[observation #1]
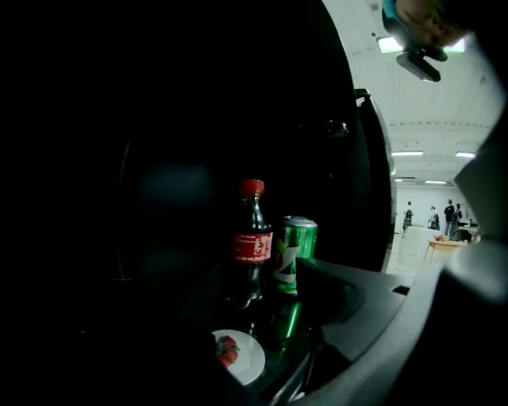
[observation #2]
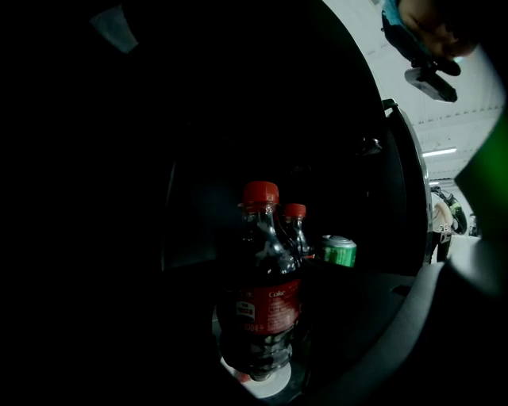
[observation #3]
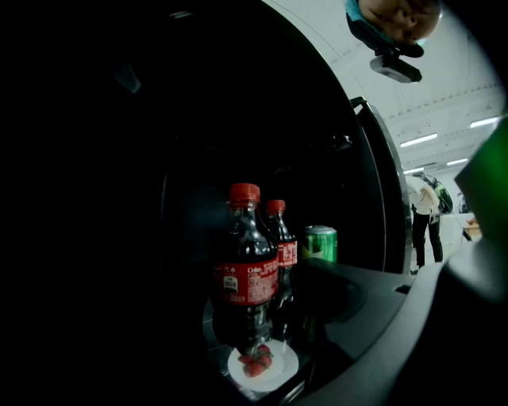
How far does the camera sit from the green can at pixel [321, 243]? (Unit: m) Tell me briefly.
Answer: The camera is 0.169 meters from the green can at pixel [321, 243].
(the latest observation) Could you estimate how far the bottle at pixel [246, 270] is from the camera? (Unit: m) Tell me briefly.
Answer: I'd estimate 0.076 meters.
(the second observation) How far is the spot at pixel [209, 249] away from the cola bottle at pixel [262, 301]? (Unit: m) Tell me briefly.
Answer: Around 0.187 meters, point to point.
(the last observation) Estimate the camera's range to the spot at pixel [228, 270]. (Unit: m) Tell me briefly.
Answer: I'd estimate 0.076 meters.
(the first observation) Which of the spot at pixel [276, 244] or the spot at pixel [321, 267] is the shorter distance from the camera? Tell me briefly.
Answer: The spot at pixel [321, 267] is the nearer one.
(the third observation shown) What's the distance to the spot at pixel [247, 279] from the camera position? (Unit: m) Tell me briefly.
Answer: Somewhere near 0.075 meters.
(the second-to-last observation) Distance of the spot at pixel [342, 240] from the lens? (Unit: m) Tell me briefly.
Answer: Roughly 0.149 meters from the viewpoint.
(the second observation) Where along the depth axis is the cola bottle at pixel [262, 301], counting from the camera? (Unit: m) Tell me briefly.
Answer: Depth: 0.080 meters.
